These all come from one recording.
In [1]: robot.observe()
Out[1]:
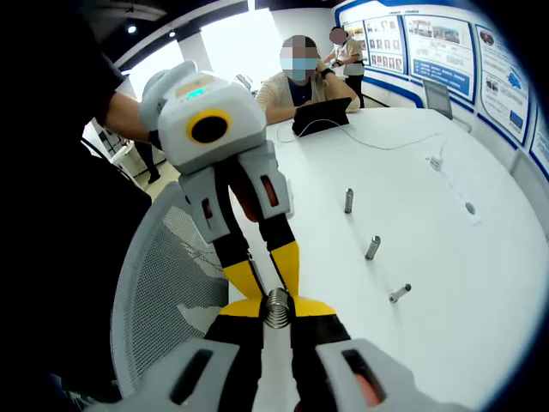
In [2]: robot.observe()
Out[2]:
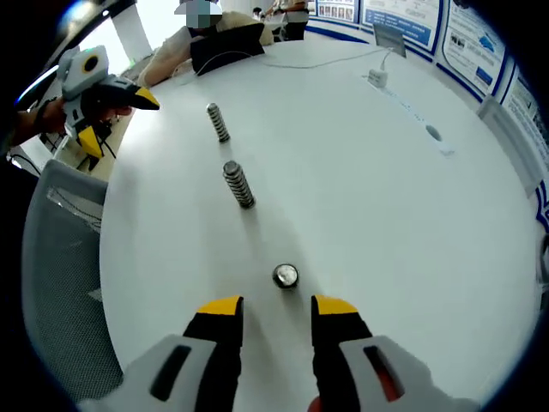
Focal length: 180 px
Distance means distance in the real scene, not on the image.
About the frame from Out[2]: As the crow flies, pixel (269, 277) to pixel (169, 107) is 409 mm.
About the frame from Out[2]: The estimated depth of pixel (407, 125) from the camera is 217 mm.
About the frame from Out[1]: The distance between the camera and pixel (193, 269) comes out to 310 mm.
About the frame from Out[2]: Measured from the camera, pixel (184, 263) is 155 mm away.
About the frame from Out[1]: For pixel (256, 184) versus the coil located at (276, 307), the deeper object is pixel (256, 184).
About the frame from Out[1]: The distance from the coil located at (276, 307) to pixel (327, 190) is 336 mm.
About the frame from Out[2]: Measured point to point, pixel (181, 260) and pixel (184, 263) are 4 mm apart.
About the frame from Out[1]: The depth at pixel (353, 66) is 1561 mm.
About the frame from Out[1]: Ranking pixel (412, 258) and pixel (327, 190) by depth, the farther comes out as pixel (327, 190).
